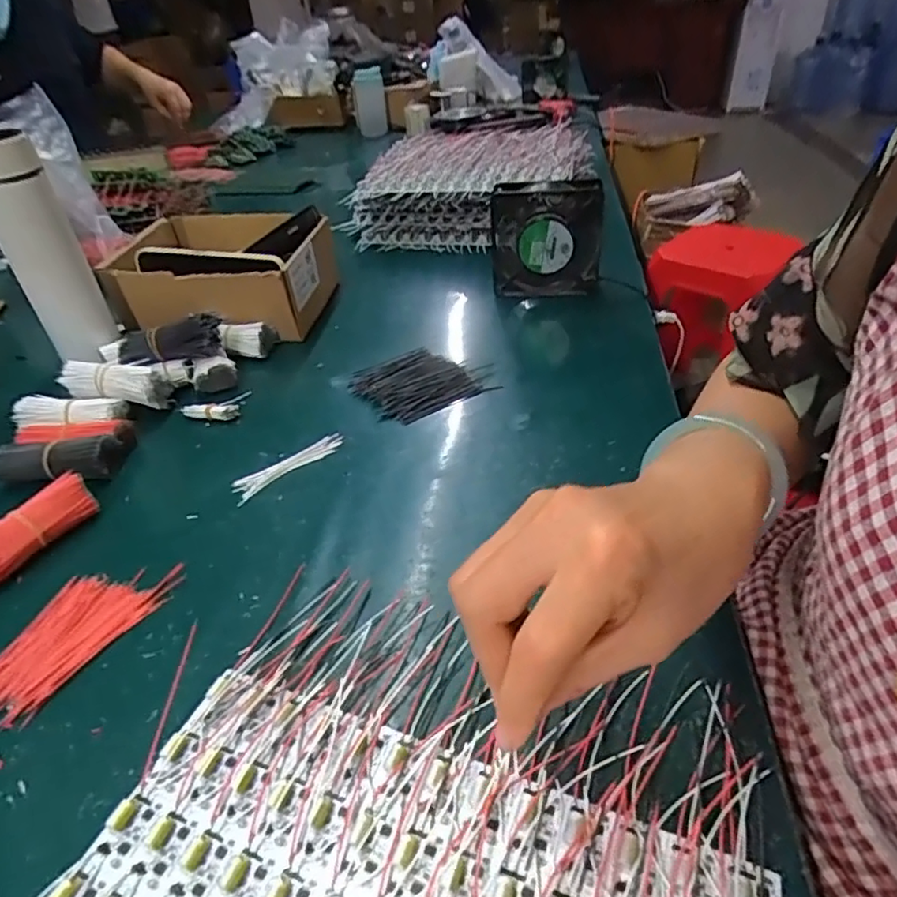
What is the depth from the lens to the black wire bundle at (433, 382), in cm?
57.7
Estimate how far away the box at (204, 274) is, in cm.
70.2
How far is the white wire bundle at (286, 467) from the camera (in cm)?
49.9
